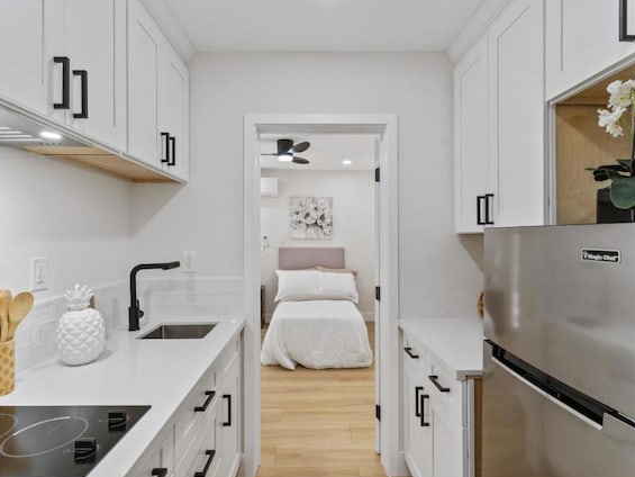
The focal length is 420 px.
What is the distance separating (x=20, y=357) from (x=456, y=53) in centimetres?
241

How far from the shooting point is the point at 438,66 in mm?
2424

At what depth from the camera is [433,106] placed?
7.95 ft

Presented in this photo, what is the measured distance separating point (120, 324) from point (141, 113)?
3.61 ft

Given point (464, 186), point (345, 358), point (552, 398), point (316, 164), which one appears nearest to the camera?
point (552, 398)

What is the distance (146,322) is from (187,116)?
3.78ft

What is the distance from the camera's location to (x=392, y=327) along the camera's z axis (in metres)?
2.40

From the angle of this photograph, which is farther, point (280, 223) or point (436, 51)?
point (280, 223)

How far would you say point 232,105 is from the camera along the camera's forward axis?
7.82ft

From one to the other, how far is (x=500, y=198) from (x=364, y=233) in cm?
465

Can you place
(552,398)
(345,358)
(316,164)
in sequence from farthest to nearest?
(316,164) > (345,358) > (552,398)

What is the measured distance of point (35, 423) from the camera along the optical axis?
1005 millimetres

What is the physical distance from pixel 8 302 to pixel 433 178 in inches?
80.5

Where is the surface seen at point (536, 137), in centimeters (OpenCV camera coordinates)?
(79, -36, 153)

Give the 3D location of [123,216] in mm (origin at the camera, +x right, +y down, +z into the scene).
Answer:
(-1050, -118, 2276)

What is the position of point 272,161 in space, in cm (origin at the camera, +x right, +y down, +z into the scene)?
(-61, -104, 569)

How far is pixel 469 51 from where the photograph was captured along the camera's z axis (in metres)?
2.19

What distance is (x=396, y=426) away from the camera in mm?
2396

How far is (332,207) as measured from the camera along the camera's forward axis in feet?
21.1

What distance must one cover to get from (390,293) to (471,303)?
0.48 meters

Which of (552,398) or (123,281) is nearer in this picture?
(552,398)

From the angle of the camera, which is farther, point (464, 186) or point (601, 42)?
point (464, 186)

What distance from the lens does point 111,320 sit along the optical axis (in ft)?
6.82
